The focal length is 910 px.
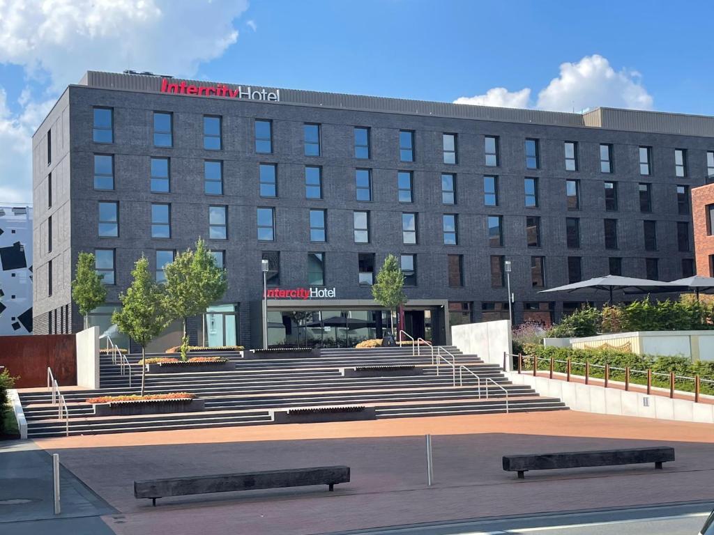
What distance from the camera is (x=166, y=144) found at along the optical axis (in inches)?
1902

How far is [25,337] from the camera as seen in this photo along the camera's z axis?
32.5m

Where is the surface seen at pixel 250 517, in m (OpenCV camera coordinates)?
(-1.36, 3.20, 11.66)

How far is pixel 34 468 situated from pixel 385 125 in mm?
38264

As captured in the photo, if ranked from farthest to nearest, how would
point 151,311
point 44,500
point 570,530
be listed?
point 151,311
point 44,500
point 570,530

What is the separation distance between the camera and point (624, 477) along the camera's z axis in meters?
14.4

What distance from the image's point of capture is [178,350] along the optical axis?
39219mm

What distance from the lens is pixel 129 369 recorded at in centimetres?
3098

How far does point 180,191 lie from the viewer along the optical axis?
4825 cm

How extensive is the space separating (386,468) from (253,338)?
33.1 m

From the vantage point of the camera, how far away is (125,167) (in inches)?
1861

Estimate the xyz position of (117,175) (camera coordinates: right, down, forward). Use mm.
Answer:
(-12346, -4726, 47094)

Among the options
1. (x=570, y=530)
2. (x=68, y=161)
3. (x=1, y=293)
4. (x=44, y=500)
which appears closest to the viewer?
(x=570, y=530)

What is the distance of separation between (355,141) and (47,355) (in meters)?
24.5

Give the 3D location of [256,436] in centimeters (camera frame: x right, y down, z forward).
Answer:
(-250, 420, 2267)

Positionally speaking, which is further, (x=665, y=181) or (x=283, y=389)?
(x=665, y=181)

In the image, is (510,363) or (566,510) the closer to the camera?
(566,510)

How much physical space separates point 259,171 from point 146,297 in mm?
19608

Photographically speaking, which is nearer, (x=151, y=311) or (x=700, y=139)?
(x=151, y=311)

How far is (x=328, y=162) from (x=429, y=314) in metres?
10.6

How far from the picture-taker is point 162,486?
40.5ft

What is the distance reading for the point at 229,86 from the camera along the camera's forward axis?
50375 mm

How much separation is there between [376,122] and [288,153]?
568cm
